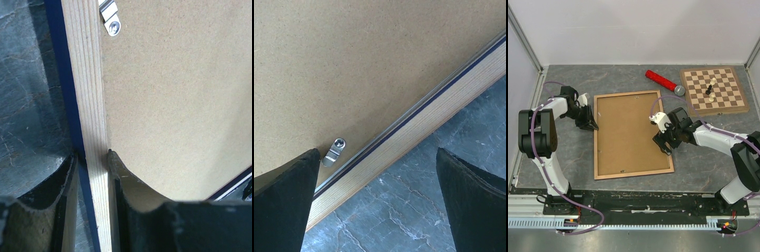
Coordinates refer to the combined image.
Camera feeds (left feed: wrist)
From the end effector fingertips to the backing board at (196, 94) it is 94 millimeters.
